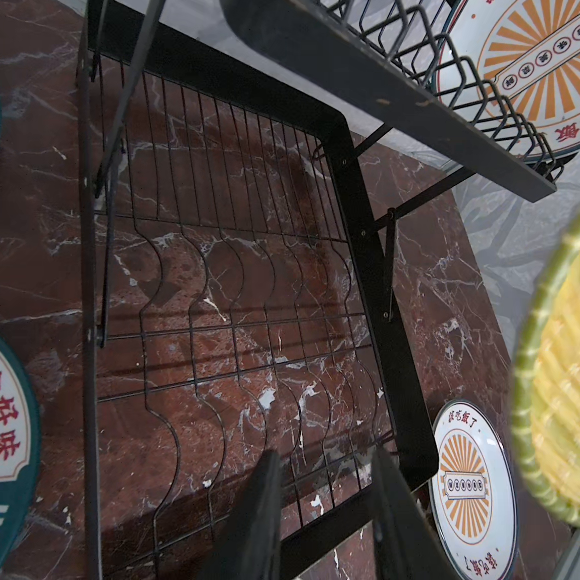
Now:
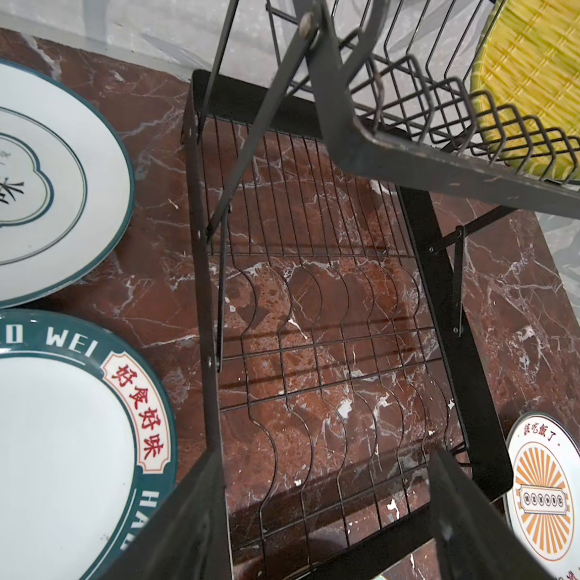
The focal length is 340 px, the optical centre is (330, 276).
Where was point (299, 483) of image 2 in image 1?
[208, 483]
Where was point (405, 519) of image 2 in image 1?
[328, 515]
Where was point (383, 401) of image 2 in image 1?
[310, 390]
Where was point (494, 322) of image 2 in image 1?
[423, 313]
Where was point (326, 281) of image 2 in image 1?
[251, 260]
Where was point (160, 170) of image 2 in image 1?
[43, 111]
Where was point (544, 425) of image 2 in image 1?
[466, 412]
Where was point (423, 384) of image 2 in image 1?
[353, 372]
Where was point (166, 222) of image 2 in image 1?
[47, 173]
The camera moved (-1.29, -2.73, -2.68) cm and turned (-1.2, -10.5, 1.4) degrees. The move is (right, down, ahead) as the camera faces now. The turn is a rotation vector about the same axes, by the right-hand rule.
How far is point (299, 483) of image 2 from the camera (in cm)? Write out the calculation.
In image 1: (208, 483)
Lens distortion: small, but non-square pixels can throw off triangulation
Estimated depth ~ 30.4 cm
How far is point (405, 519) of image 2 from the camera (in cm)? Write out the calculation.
In image 1: (328, 515)
Lens distortion: small, but non-square pixels can throw off triangulation
Estimated depth ~ 31.2 cm
